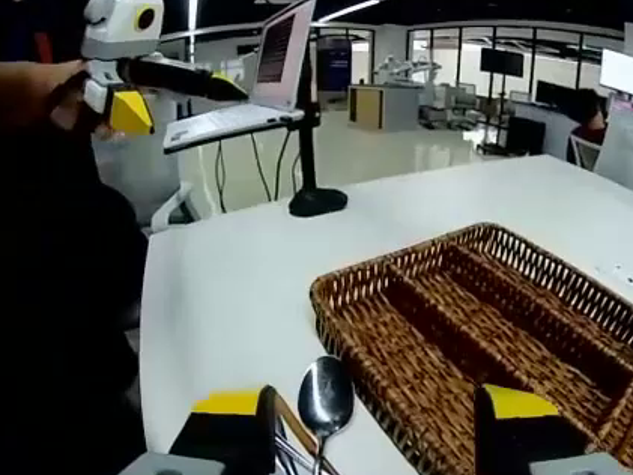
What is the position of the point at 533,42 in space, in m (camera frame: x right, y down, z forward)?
(3.341, -3.324, 3.571)

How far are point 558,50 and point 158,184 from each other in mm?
5734

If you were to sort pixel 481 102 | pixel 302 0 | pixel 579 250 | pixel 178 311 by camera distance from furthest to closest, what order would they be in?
pixel 481 102
pixel 302 0
pixel 579 250
pixel 178 311

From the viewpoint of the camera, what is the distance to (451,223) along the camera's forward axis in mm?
466

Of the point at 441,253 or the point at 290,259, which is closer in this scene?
the point at 441,253

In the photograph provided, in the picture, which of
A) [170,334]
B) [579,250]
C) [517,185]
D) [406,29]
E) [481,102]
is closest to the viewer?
[170,334]

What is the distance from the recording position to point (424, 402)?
20.8 cm

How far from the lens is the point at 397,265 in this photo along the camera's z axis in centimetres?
32.1

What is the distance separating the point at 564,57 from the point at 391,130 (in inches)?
128.70

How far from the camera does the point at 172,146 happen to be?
1.608 feet

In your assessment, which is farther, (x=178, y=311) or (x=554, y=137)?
(x=554, y=137)

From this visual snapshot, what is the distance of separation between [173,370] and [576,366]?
0.372 meters

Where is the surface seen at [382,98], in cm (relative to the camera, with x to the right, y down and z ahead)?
(94.2, -214.1, 445.3)

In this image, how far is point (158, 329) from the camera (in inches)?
12.28

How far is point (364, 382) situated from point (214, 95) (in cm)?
31.5

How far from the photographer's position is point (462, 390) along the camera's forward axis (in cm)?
21.1

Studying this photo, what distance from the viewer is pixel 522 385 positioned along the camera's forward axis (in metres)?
0.166

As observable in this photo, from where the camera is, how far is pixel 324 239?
45.3 centimetres

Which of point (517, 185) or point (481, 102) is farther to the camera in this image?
point (481, 102)

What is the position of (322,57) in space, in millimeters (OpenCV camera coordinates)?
(-9, -3642, 5724)

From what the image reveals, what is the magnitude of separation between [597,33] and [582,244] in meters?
5.457

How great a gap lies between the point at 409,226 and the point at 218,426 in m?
0.430

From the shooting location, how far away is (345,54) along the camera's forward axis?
566.6 cm
